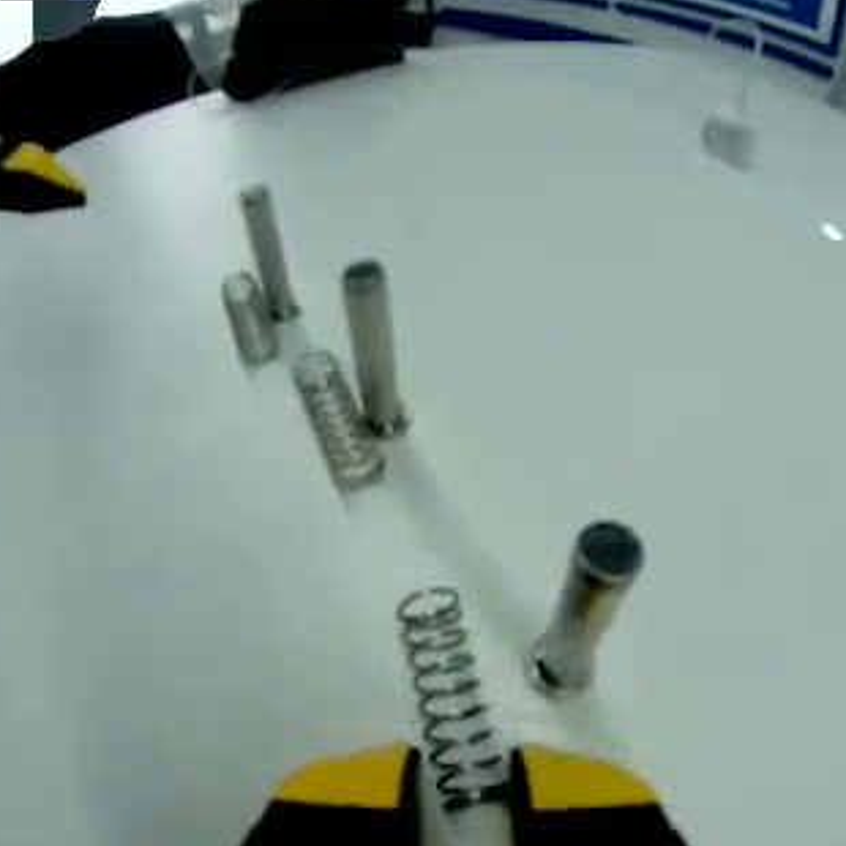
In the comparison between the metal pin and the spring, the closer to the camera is the metal pin.
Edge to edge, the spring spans 1.6 cm.
